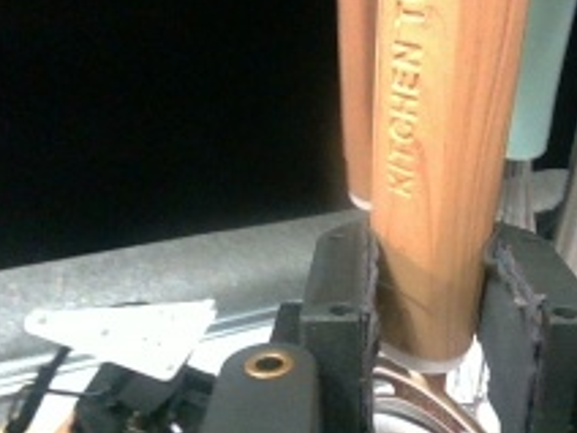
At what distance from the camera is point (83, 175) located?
1251 millimetres

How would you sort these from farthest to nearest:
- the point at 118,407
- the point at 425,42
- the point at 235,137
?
1. the point at 235,137
2. the point at 118,407
3. the point at 425,42

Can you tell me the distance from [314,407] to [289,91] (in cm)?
121.8

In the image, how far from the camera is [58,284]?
149.3cm

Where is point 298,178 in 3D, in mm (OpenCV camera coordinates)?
(27, -87, 1382)

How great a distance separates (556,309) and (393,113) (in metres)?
0.036

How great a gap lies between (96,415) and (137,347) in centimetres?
4.5

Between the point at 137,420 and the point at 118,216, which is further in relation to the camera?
the point at 118,216

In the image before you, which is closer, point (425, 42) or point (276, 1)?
point (425, 42)

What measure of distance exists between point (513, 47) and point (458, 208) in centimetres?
2.4

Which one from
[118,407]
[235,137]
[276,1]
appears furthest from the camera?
[235,137]

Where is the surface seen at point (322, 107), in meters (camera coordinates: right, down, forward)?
(0.078, -0.234, 1.292)

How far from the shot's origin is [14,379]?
4.258 ft

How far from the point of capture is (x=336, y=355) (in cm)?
7.5

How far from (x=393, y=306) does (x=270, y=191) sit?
128.5 centimetres

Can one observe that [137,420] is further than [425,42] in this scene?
Yes

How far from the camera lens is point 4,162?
3.926 ft

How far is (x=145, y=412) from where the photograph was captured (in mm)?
318

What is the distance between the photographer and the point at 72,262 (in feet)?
5.129

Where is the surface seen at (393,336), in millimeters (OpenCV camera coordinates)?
(19, 22, 105)

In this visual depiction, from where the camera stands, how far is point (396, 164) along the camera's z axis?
0.294ft

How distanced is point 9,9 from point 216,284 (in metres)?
0.670

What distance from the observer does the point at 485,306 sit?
0.096 metres
